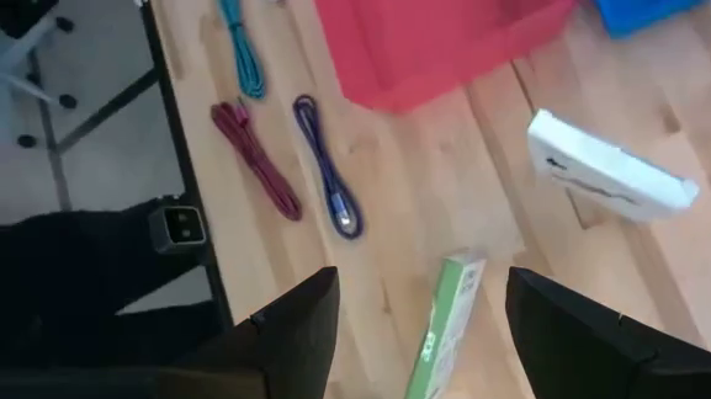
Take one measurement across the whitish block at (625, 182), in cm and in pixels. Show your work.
Physical span: about 9.2 cm
Endpoints: (528, 135), (682, 210)
Span in pixels = sqrt((682 - 528)^2 + (210 - 135)^2) = 171 px
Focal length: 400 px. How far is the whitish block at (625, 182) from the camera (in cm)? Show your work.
Depth = focal length * physical span / span in pixels = 400 * 9.2 / 171 = 21.5 cm
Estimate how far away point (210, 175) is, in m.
0.458
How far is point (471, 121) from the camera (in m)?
0.341
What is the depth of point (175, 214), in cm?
42.5
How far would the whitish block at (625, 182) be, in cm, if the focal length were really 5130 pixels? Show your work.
Depth = focal length * physical span / span in pixels = 5130 * 9.2 / 171 = 276.0 cm
